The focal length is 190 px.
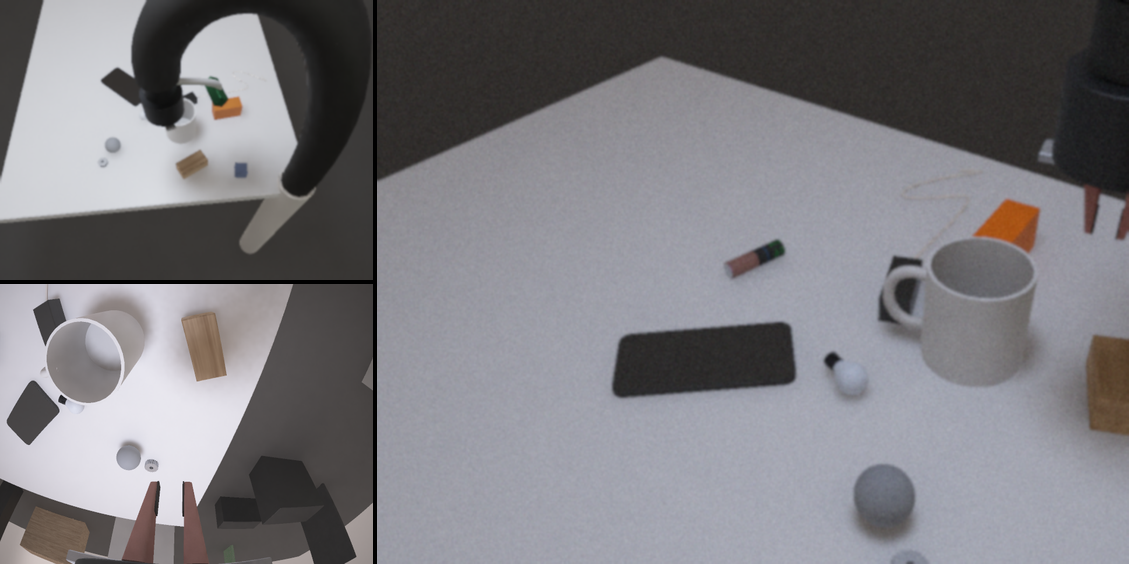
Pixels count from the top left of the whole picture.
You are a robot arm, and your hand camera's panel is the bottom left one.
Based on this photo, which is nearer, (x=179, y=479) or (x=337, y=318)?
(x=179, y=479)

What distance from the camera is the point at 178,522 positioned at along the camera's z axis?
0.508 meters

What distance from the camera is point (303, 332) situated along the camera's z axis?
873 millimetres

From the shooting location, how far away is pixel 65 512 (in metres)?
2.078

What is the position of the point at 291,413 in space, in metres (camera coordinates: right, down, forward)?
(0.713, -0.073, 1.192)

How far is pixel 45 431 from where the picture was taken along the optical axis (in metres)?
0.312

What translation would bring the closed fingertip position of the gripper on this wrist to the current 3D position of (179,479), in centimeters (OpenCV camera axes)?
(-0.5, 7.9, 27.6)

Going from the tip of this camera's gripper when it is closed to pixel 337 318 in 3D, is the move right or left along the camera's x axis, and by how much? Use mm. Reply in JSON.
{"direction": "right", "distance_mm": 915}

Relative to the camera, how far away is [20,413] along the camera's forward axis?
0.277m

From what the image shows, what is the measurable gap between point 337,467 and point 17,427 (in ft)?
7.828

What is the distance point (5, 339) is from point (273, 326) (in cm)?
41.6

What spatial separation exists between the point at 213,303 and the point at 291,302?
92.3 centimetres

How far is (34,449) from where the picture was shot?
0.343 metres

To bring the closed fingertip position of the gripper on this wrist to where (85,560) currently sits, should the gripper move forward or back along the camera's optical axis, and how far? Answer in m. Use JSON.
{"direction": "back", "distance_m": 0.064}

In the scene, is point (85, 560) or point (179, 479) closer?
point (85, 560)

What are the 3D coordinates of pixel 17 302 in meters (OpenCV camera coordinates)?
(-0.255, -0.183, 0.170)

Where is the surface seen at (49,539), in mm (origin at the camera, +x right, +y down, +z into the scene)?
(-1825, 1531, 1805)

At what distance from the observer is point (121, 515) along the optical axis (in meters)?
0.490

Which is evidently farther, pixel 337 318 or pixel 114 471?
pixel 337 318

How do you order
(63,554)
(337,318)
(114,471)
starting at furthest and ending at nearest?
(63,554), (337,318), (114,471)

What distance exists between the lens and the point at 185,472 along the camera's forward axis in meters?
0.374

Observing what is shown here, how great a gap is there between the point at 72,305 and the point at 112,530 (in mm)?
2815

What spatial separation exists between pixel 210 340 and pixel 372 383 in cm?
150.1

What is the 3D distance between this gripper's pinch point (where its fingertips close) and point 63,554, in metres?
2.769

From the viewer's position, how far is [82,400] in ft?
0.581

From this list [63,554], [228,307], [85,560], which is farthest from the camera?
[63,554]

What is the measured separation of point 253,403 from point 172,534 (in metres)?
1.496
